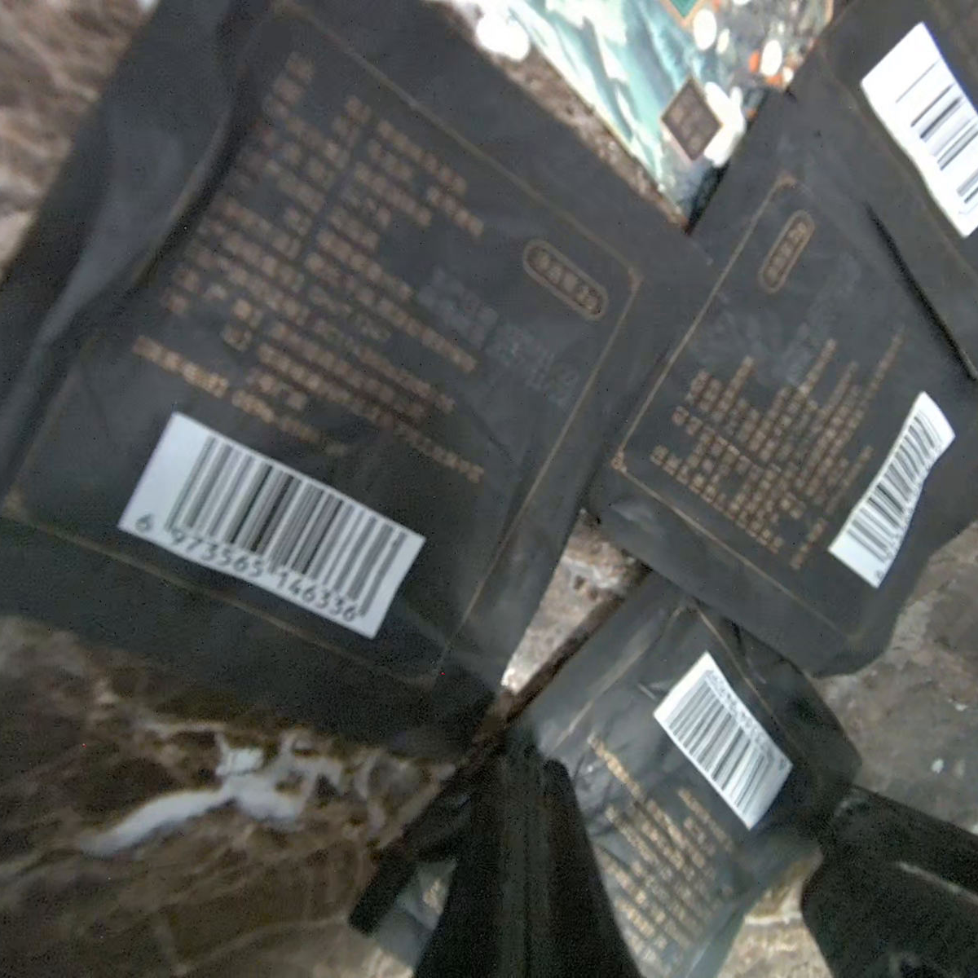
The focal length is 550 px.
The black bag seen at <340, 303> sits 0.08m from the gripper's fingertips.
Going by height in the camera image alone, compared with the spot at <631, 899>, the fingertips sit higher.
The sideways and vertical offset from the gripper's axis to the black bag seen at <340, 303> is 0.03m to the left and 0.07m up.
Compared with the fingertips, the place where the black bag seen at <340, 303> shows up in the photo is higher.
